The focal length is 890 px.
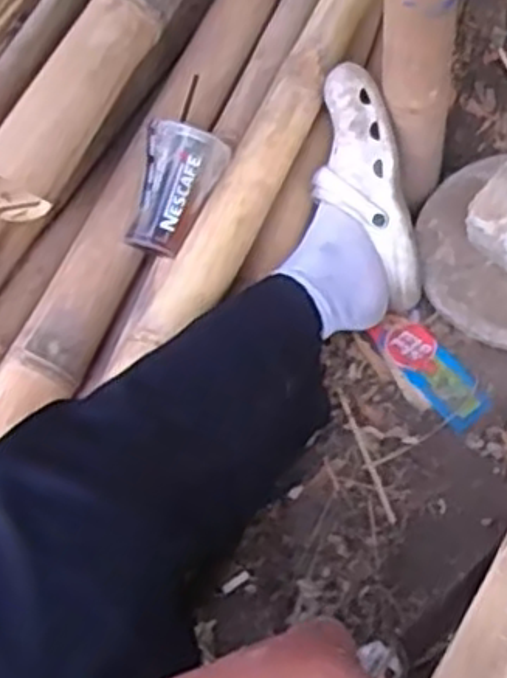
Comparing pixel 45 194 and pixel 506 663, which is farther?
pixel 45 194

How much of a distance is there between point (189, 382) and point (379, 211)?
327mm

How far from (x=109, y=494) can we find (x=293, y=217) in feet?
1.535

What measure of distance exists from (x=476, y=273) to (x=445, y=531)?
27.5cm

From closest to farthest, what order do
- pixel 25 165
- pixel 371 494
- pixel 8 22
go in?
pixel 25 165 < pixel 371 494 < pixel 8 22

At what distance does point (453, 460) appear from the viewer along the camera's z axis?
92.8 cm

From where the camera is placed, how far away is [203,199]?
0.902 metres

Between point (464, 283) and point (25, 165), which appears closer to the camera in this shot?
point (25, 165)

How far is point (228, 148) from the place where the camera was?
0.917 meters

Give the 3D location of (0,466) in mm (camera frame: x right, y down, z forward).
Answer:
(-157, 77, 590)

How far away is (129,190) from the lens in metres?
0.909

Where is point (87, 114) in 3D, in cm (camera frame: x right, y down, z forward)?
(-16.5, -22.4, 87.9)

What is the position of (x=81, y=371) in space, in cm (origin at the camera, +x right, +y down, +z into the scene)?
(-16.2, 2.8, 87.5)

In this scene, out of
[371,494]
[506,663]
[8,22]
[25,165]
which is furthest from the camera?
[8,22]

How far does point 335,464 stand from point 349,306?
16.4cm

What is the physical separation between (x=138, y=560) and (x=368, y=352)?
482mm

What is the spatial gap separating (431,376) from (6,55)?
62.7cm

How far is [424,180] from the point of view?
3.182 ft

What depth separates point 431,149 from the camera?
941 millimetres

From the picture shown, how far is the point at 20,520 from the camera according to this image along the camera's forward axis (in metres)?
0.558

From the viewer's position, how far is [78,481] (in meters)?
0.594

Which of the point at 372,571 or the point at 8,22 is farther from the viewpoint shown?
the point at 8,22

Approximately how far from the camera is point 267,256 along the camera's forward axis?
955mm
